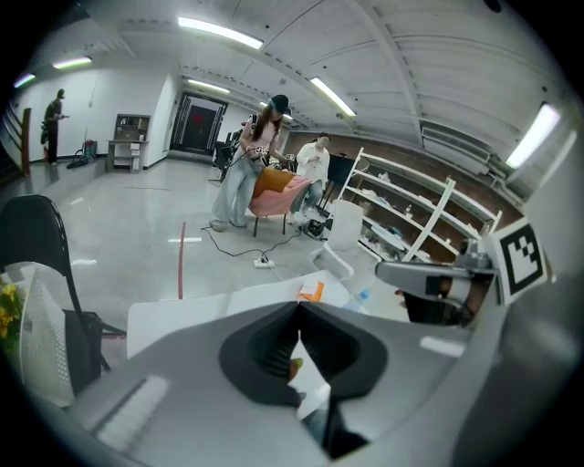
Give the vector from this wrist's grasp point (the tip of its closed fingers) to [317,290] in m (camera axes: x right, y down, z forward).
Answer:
(0.083, 0.202, 0.470)

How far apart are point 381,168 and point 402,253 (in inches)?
80.78

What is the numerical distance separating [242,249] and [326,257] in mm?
858

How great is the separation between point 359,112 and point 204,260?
419.5 cm

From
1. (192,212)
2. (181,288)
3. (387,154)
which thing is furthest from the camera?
(387,154)

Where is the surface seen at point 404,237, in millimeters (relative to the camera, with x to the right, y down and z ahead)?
(2237, 97, 2419)

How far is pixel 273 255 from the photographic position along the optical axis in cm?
148.6

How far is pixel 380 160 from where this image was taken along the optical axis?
237.8cm

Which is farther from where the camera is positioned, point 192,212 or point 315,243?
point 315,243

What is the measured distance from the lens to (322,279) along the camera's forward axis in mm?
782

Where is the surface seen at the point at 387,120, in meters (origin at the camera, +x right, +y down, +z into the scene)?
(2.058, -2.547, 2.251)

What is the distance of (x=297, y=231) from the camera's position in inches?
89.22

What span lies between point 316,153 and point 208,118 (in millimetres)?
5363

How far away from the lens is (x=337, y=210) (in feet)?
3.10

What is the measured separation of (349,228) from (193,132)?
6.59 m

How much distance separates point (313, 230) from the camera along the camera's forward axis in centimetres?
241.1

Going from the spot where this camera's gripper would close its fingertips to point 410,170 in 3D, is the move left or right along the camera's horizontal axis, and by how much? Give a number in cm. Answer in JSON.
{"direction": "right", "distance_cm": 208.1}

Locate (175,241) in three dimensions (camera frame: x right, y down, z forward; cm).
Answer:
(-115.2, 8.0, 106.5)

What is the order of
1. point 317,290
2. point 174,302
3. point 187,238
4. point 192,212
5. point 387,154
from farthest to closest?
point 387,154 > point 192,212 > point 187,238 > point 317,290 > point 174,302

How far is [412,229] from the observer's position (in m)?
2.30

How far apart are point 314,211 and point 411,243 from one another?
2512mm

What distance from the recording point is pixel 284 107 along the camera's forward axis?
107.0 centimetres

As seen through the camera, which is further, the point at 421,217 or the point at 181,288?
the point at 421,217

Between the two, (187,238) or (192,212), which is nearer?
(187,238)

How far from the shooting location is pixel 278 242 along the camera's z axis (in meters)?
1.77

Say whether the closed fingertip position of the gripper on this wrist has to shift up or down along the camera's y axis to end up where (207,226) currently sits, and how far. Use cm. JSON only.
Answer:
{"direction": "up", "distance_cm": 12.7}

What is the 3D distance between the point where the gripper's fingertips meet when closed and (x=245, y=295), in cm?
49.6
